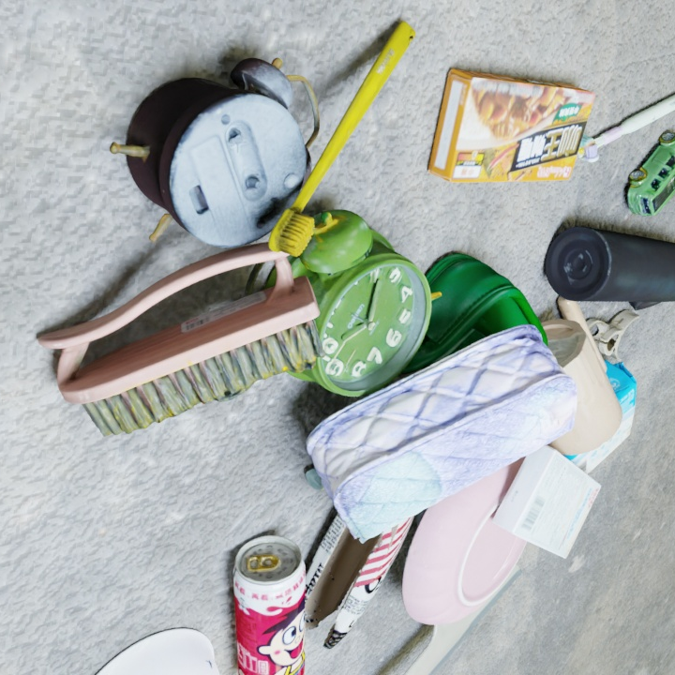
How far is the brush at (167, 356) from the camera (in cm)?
47.4
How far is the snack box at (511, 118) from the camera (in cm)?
65.7
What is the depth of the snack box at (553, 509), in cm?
82.6
